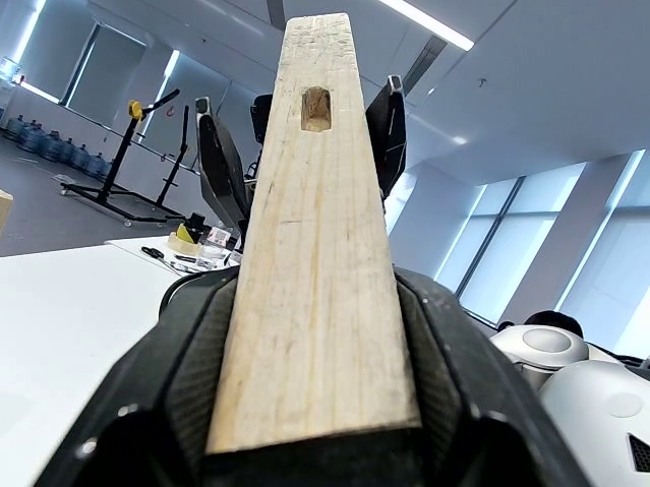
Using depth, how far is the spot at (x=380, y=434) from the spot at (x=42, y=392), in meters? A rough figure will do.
0.46 m
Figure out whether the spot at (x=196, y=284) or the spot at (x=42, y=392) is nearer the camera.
the spot at (x=196, y=284)
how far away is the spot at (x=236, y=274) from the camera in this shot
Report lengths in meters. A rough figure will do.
0.09 m
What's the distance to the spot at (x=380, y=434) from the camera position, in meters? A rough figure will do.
0.06 m
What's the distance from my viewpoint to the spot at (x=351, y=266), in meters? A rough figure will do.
0.08 m
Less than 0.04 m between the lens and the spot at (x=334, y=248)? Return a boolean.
false
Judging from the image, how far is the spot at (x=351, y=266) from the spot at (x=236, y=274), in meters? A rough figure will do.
0.03 m
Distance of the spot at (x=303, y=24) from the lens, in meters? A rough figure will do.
0.17 m
